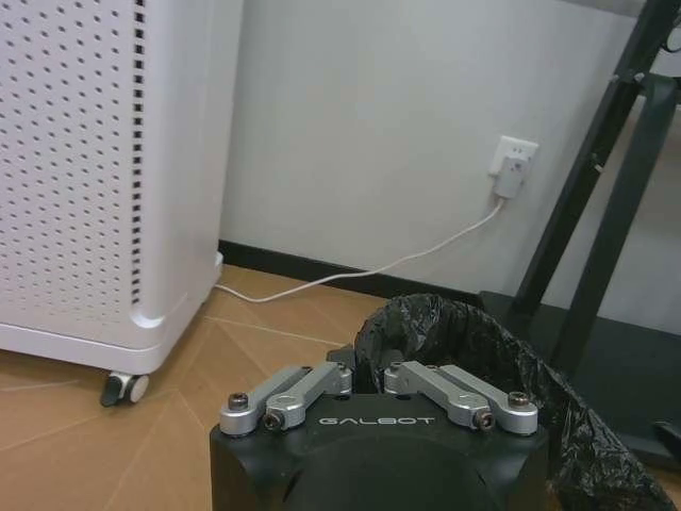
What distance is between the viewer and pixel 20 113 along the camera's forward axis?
1.443 ft

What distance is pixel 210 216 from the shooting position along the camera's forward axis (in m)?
0.70

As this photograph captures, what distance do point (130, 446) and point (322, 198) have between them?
62.2 centimetres

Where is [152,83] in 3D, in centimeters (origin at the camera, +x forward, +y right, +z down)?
(43.4, -19.8, -18.6)

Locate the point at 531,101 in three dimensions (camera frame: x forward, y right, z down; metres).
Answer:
(0.864, 0.392, -0.331)

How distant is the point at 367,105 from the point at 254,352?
0.55 meters

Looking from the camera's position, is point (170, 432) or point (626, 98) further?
point (626, 98)

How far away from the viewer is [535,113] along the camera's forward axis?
872mm

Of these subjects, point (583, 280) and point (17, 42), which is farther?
point (583, 280)

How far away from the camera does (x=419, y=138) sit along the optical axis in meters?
0.91

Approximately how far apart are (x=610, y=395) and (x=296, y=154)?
76.8 centimetres

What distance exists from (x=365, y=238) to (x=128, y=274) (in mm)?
590

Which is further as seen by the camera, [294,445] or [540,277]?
[540,277]

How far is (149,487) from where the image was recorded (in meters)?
0.50

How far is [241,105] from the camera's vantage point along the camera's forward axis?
892 millimetres

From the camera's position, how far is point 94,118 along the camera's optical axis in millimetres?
437

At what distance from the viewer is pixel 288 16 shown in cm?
82.0
